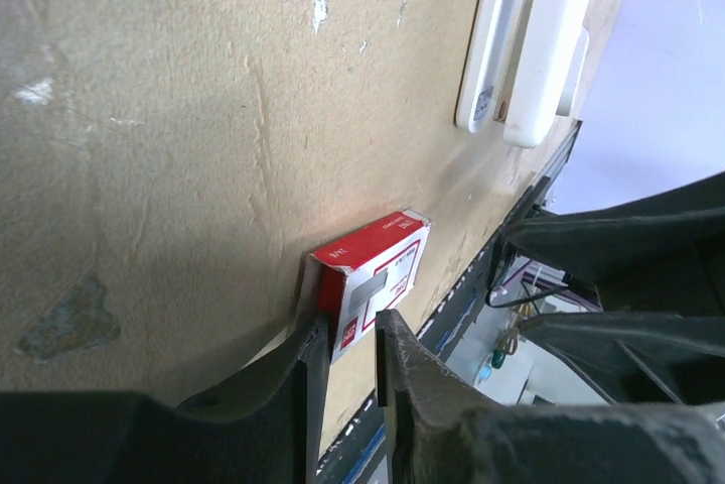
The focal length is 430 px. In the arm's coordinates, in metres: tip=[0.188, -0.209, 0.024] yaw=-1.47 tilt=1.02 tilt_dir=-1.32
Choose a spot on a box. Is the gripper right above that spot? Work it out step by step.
Box: at (360, 269)
Going straight down, the gripper lands at: (347, 314)
Gap right in the image ≈ 0.009 m
Gap up in the image ≈ 0.015 m
Image right, in the arm's axes = (cos(yaw), sin(yaw)) = (cos(-1.47), sin(-1.47)) = (0.101, -0.995)
Image up, in the arm's axes = (-sin(yaw), cos(yaw)) = (0.995, 0.101)
Move = gap right × image right + gap up × image up = 0.009 × (0.101, -0.995) + 0.015 × (0.995, 0.101) = (0.016, -0.007) m
New position = tip + move = (0.188, -0.209) + (0.016, -0.007) = (0.204, -0.216) m
Length of the move = √(0.016² + (-0.007)²) = 0.017 m
Lined up (within 0.02 m)? 0.017 < 0.02, so yes
